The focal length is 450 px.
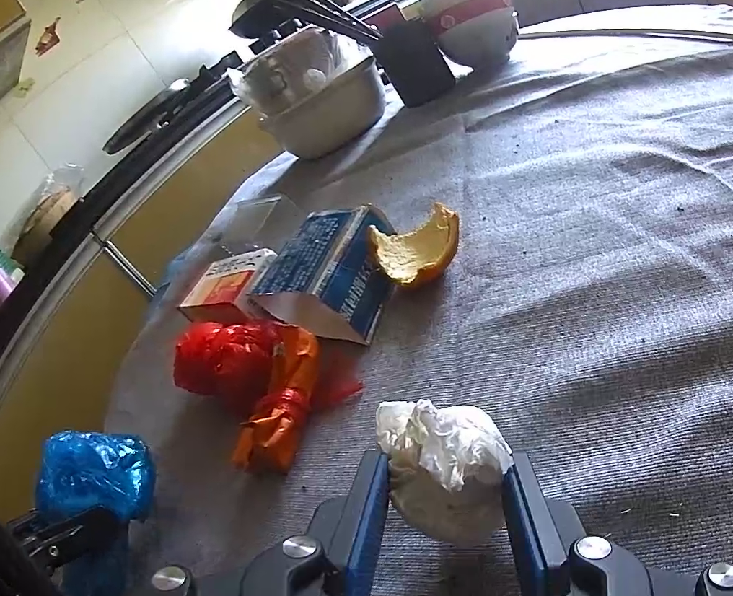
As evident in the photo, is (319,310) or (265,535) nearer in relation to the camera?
(265,535)

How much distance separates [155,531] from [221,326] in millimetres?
135

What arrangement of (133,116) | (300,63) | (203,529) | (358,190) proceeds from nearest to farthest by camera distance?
1. (203,529)
2. (358,190)
3. (300,63)
4. (133,116)

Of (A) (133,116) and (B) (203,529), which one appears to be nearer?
(B) (203,529)

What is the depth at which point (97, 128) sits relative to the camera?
3.433 feet

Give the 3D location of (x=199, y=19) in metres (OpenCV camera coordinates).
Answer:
(-0.611, -0.960, 1.236)

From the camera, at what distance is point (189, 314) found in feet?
0.993

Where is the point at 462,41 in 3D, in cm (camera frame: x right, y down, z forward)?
(10.2, -31.7, 46.9)

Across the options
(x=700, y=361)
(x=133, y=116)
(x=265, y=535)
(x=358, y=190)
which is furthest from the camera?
(x=133, y=116)

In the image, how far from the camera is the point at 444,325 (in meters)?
0.211

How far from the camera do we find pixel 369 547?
81 millimetres

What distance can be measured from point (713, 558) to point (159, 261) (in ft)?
2.441

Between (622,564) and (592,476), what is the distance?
0.067 m

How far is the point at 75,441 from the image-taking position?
0.589 feet

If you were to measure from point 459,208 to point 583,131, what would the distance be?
0.110 m

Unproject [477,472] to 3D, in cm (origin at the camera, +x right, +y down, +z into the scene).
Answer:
(2.5, 4.1, 9.6)

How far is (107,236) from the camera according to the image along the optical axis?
1.977ft

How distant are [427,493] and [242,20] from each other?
4.589 feet

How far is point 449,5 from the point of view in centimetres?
44.5

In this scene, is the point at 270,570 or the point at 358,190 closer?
the point at 270,570

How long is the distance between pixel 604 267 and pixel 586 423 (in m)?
0.079

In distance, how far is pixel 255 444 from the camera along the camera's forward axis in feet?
0.641

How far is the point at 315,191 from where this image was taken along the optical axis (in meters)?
0.465
